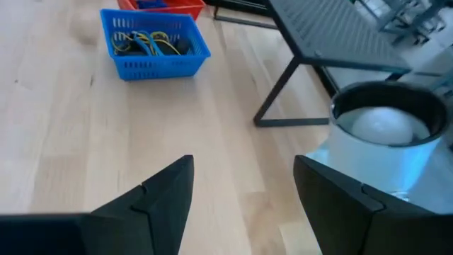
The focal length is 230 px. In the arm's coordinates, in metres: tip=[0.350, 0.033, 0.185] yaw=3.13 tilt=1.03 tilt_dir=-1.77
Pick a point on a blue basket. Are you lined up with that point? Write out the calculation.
Blue basket: pixel (137, 67)
Going straight down, the gripper lands at: (182, 242)
Error right in the picture ≈ -0.100 m
Error up in the picture ≈ 0.228 m
Picture right, in the arm's axes = (cos(yaw), sin(yaw)) = (cos(3.13), sin(3.13)) = (-1.000, 0.012)
Picture up, in the arm's axes = (-sin(yaw), cos(yaw)) = (-0.012, -1.000)
Move = error right × picture right + error up × picture up = -0.100 × (-1.000, 0.012) + 0.228 × (-0.012, -1.000) = (0.097, -0.229) m
New position = tip + move = (0.350, 0.033) + (0.097, -0.229) = (0.447, -0.196) m
Distance to move = √(0.097² + (-0.229)²) = 0.249 m
Lined up (within 0.02 m)? 0.249 ≥ 0.02, so no
